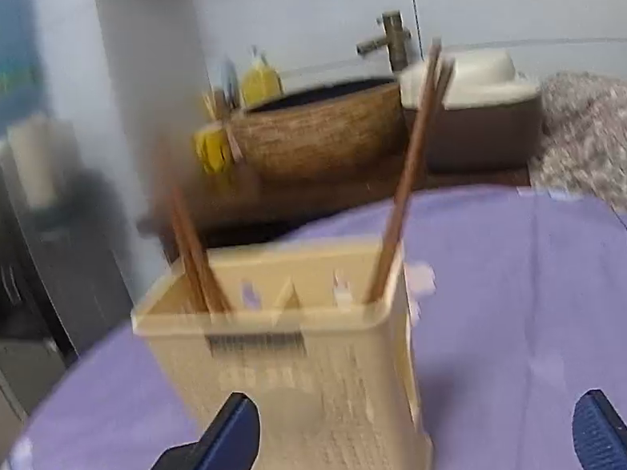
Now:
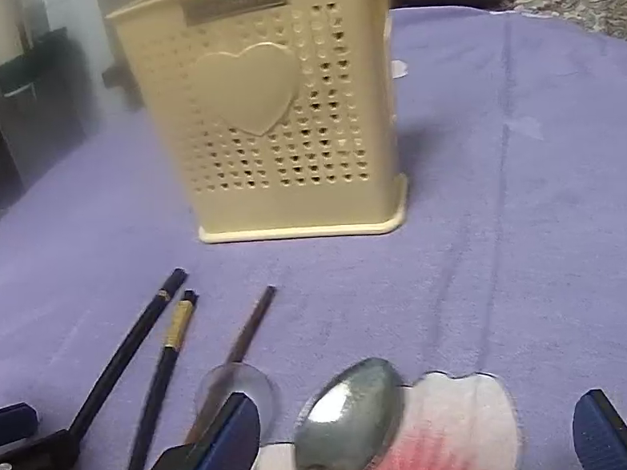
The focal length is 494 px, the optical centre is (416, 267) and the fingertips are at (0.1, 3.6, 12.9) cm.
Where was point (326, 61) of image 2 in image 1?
[347, 389]
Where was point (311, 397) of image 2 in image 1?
out of view
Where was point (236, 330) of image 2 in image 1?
out of view
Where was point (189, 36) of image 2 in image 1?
[214, 359]
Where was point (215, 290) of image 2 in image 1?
out of view
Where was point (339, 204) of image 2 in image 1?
out of view
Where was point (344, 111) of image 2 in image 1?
[366, 422]
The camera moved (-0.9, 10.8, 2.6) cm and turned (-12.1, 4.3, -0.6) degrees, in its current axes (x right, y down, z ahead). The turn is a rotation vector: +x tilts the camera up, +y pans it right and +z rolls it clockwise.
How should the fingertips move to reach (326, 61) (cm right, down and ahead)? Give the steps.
In image 1: (347, 389)
Lens distortion: too large to triangulate
Depth by eye: about 21.3 cm
Right of the camera: about -4.2 cm
Down from the camera: about -9.6 cm
From the fingertips = (right, down, depth) - fingertips = (-4.2, -9.6, 21.3) - (0.1, 3.6, 12.9) = (-4.3, -13.2, 8.4) cm
Between the fingers? no
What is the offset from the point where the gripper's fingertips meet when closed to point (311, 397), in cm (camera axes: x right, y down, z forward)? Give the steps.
In image 1: out of view, so can't triangulate
Depth by eye: about 20.3 cm
Right of the camera: about -4.5 cm
Down from the camera: about 5.6 cm
From the fingertips = (right, down, depth) - fingertips = (-4.5, 5.6, 20.3) - (0.1, 3.6, 12.9) = (-4.6, 2.0, 7.4) cm
Between the fingers? no
